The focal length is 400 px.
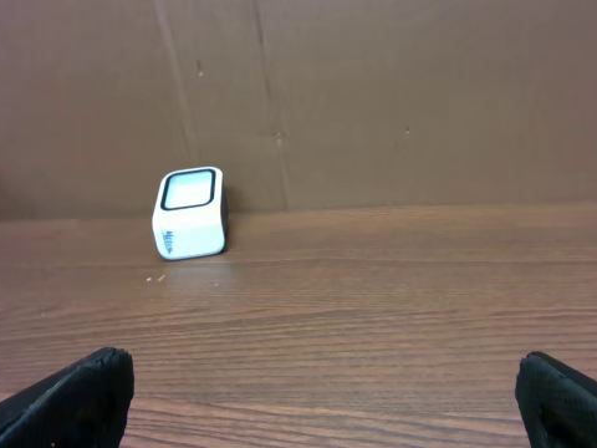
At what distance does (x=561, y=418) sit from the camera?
0.243 ft

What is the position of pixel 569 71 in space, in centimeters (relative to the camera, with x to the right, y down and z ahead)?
(34.7, -19.5, 48.9)

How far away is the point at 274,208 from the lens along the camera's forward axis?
0.67 meters

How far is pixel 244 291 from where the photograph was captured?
0.46 meters

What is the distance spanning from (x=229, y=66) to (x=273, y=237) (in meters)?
0.25

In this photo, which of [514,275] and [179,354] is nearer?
[179,354]

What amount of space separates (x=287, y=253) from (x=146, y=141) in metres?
0.32

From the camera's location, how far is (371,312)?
15.65 inches

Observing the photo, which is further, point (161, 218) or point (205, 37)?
point (205, 37)

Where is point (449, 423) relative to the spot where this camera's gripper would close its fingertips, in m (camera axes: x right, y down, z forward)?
(0.100, 0.106, 0.181)

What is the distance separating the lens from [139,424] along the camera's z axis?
0.32m

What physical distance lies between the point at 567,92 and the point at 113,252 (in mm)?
663

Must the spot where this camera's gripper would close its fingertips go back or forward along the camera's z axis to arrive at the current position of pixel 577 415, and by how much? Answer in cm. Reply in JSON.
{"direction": "back", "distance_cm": 2.6}

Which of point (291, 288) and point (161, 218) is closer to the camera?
point (291, 288)

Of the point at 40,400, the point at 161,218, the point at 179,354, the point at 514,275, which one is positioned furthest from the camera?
the point at 161,218

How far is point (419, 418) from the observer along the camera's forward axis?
283mm

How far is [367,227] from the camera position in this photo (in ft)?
1.86

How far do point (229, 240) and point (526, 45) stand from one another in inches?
18.58

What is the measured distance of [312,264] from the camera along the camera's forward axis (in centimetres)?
49.6

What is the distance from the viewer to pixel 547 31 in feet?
1.56

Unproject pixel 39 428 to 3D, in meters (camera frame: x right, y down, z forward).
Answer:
(-0.043, 0.034, 0.070)

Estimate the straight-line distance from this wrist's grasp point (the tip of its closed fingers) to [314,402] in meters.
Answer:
0.24

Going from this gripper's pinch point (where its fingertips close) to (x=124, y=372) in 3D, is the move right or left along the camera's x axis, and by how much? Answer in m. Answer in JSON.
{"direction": "left", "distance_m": 0.046}

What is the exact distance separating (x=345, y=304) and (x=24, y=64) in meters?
0.62

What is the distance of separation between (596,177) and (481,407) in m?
0.43

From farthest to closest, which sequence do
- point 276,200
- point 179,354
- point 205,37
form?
point 276,200 → point 205,37 → point 179,354

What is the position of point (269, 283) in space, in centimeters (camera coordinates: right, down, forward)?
(-3.3, 6.9, 47.4)
